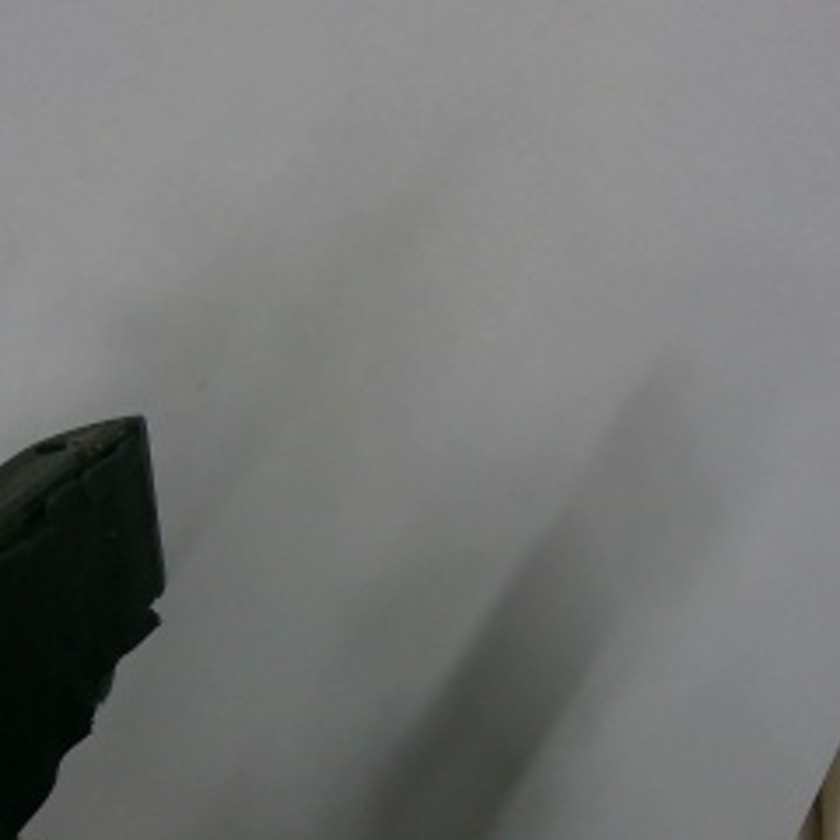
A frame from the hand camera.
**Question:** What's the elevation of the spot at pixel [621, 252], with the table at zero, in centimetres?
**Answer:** 0.0

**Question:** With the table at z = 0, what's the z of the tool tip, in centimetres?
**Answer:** 4.6

